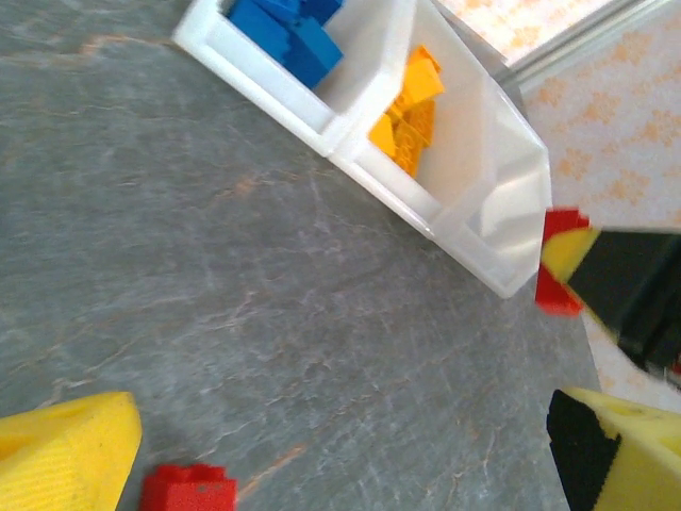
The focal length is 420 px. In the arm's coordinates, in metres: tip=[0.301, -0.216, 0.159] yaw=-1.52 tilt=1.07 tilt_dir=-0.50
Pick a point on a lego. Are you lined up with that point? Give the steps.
Lego: at (197, 487)
Spot straight below the gripper: (126, 422)
Error right in the picture ≈ 0.024 m
Error up in the picture ≈ -0.026 m
Picture right, in the arm's axes = (cos(yaw), sin(yaw)) = (cos(-1.52), sin(-1.52)) = (0.051, -0.999)
Picture up, in the arm's axes = (-sin(yaw), cos(yaw)) = (0.999, 0.051)
Move = error right × picture right + error up × picture up = 0.024 × (0.051, -0.999) + (-0.026) × (0.999, 0.051) = (-0.025, -0.025) m
Target = tip + move = (0.301, -0.216) + (-0.025, -0.025) = (0.276, -0.241) m
Distance to move = √((-0.025)² + (-0.025)²) = 0.035 m
Lined up (within 0.02 m)? 0.035 ≥ 0.02, so no
